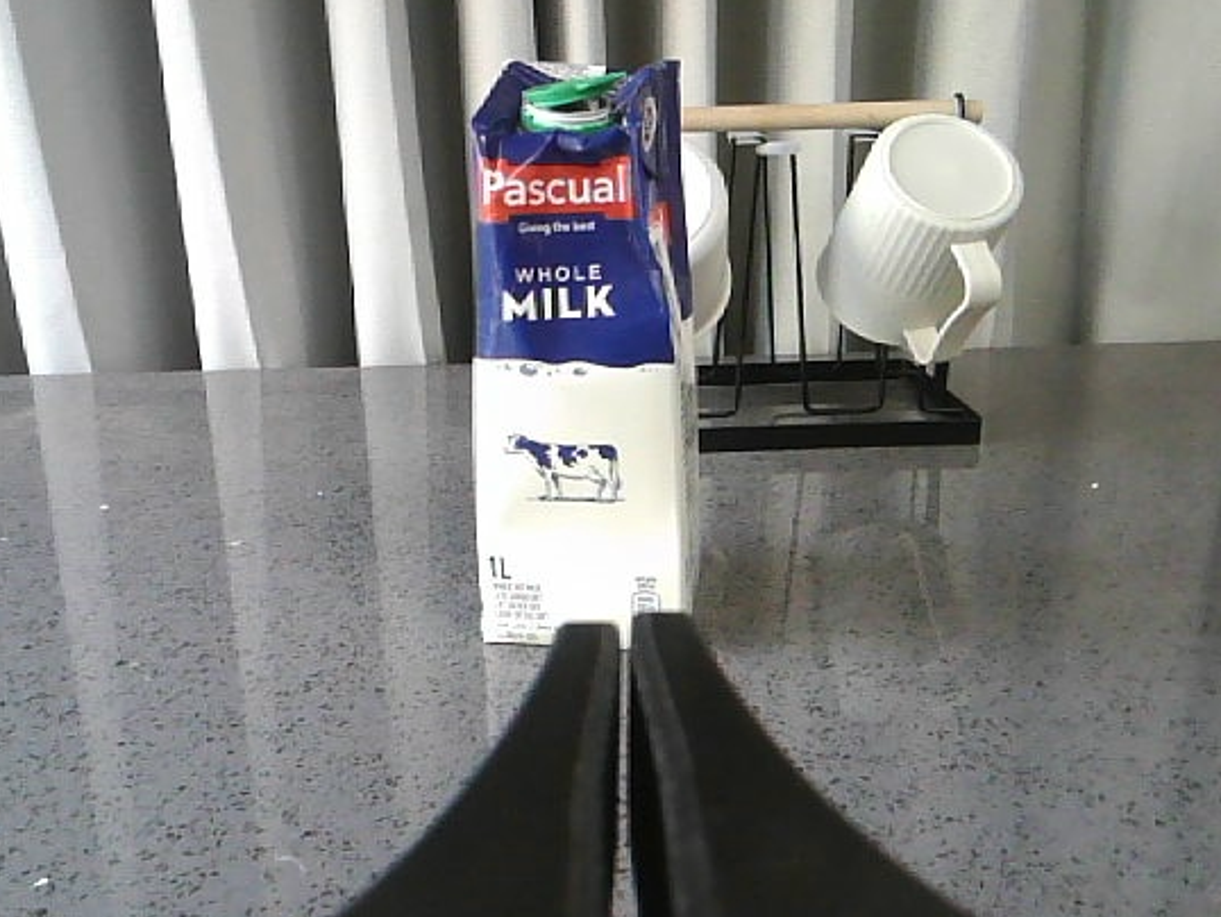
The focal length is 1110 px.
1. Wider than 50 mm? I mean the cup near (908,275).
yep
